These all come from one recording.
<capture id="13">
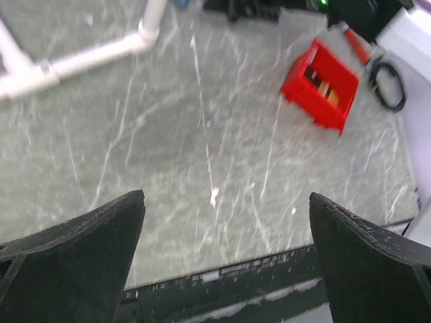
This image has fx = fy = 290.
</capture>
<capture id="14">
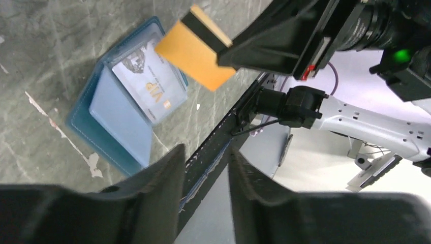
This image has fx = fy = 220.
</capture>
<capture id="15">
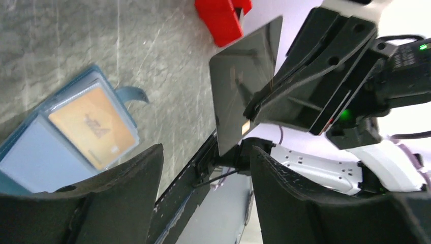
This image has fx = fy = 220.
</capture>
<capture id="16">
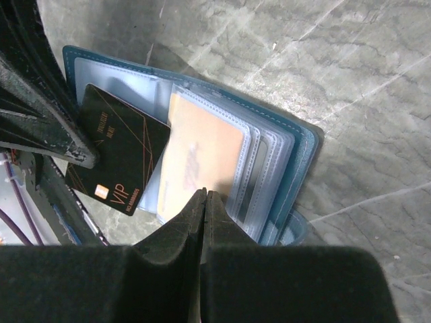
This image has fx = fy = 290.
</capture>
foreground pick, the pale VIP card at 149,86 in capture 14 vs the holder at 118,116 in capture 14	holder
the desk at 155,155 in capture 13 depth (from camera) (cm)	49.4
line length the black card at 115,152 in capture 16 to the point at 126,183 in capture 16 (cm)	2.4
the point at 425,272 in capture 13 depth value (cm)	5.4
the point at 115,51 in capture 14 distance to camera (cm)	21.2
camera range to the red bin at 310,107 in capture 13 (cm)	61.8
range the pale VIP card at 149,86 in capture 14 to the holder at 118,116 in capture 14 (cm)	5.5
